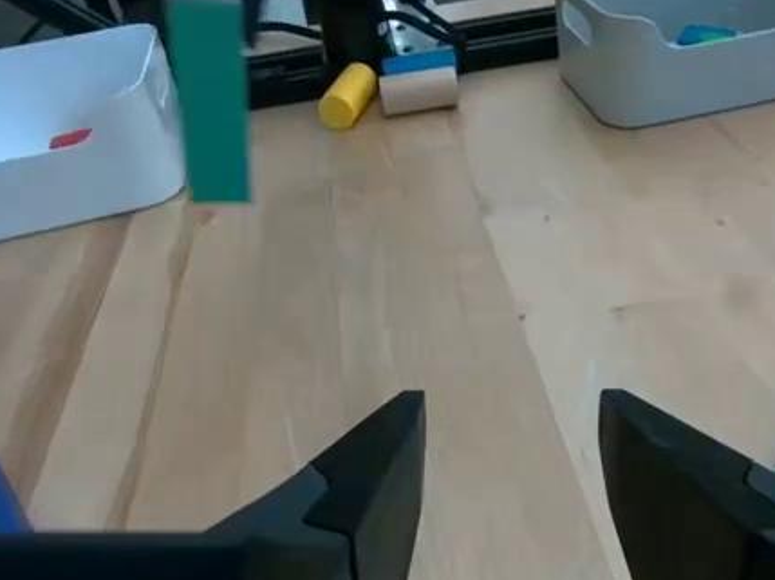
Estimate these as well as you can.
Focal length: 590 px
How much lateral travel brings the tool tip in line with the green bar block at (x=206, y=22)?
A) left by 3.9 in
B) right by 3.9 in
A)
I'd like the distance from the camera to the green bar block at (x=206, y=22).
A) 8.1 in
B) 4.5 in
A)
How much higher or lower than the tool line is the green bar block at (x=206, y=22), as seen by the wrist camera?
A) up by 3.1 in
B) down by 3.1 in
A)
